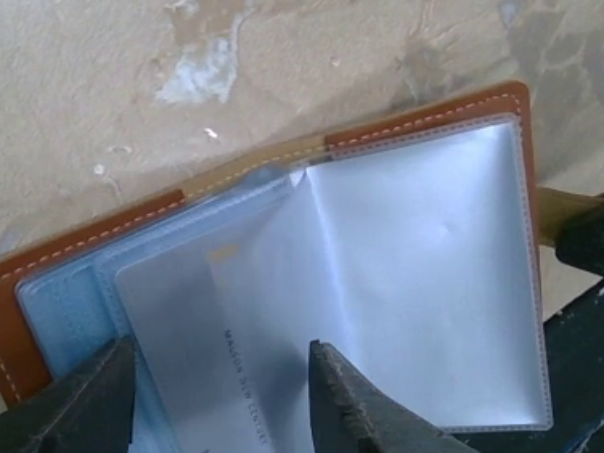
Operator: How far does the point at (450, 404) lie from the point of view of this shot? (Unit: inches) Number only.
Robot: 7.4
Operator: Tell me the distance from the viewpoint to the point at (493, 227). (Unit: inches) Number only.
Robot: 6.6
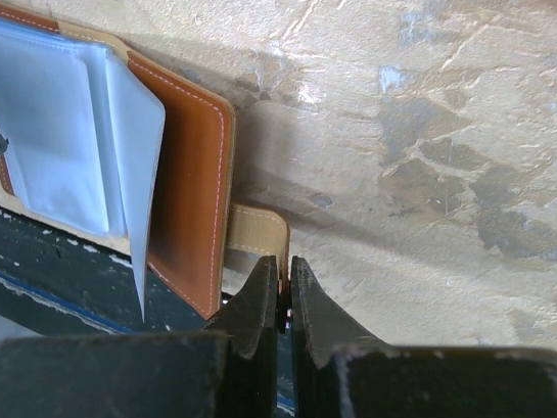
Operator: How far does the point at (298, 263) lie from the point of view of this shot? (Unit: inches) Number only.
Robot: 5.3
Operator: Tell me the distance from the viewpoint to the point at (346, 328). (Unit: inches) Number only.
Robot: 3.2
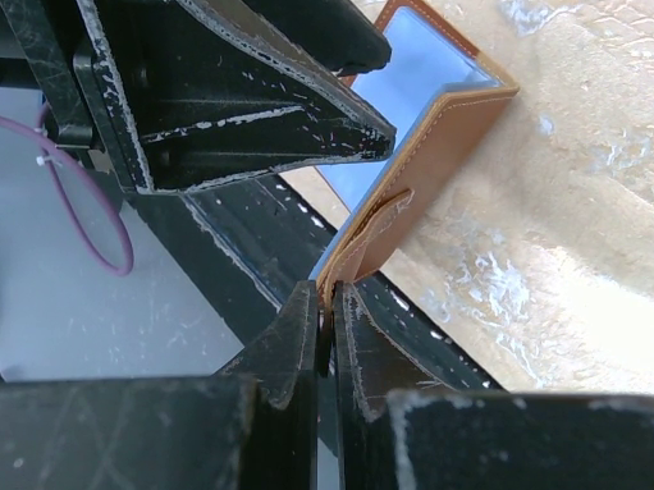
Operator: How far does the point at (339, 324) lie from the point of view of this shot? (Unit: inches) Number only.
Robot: 4.2
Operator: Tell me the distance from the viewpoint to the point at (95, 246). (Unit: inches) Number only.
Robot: 17.6
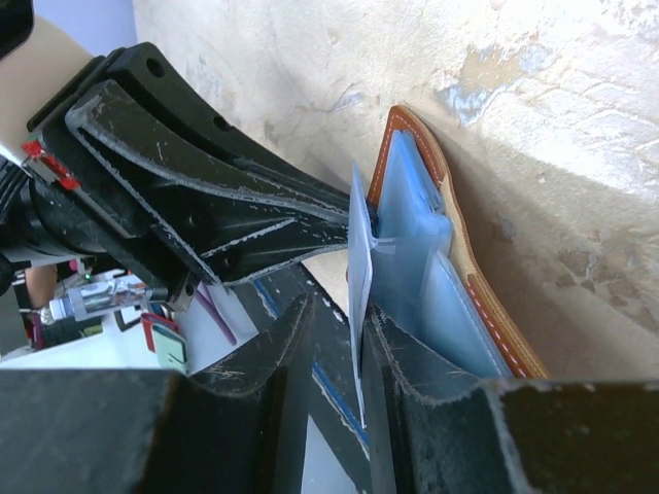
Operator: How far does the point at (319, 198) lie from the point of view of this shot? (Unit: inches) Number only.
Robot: 6.9
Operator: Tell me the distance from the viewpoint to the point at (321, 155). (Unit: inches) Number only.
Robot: 8.9
